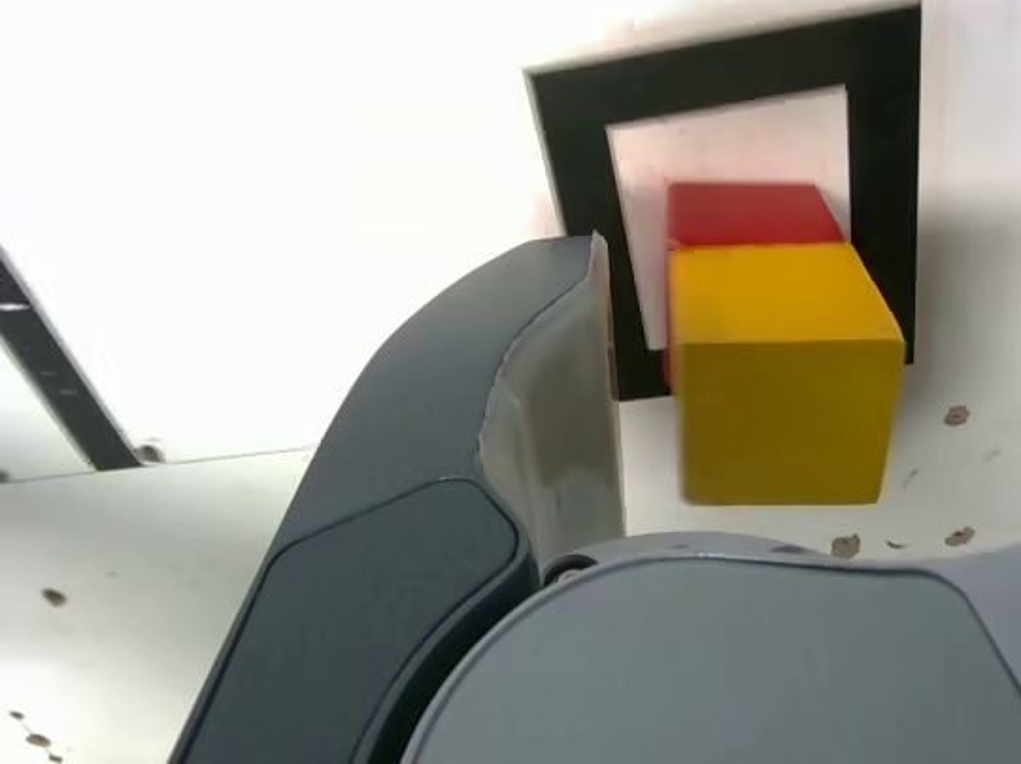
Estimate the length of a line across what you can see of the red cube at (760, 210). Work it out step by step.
Real size ≈ 4.0 cm
Endpoints: (667, 223), (823, 203)
Size in pixels = √((823 - 667)² + (223 - 203)²) = 157 px
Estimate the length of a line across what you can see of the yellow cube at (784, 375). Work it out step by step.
Real size ≈ 4.1 cm
Endpoints: (673, 379), (900, 371)
Size in pixels = √((900 - 673)² + (379 - 371)²) = 227 px
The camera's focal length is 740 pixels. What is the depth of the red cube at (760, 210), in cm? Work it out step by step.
Depth = focal length × real size / size in pixels = 740 × 4.0 / 157 = 18.9 cm
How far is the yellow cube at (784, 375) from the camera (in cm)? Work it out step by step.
Depth = focal length × real size / size in pixels = 740 × 4.1 / 227 = 13.4 cm
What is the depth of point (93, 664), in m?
0.33
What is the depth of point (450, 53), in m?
0.19
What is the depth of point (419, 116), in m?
0.20
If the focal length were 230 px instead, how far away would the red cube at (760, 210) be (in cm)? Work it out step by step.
Depth = focal length × real size / size in pixels = 230 × 4.0 / 157 = 5.9 cm
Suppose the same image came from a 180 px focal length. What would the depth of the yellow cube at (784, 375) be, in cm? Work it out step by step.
Depth = focal length × real size / size in pixels = 180 × 4.1 / 227 = 3.3 cm
